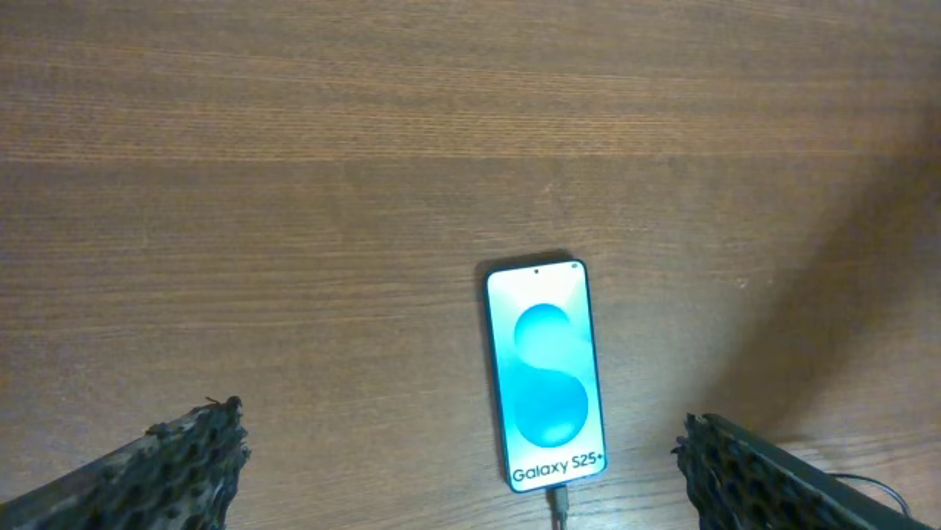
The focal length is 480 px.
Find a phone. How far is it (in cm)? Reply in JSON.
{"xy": [547, 384], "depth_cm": 33.1}
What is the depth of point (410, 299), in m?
0.320
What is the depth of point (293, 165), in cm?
30.2
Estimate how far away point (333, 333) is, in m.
0.308
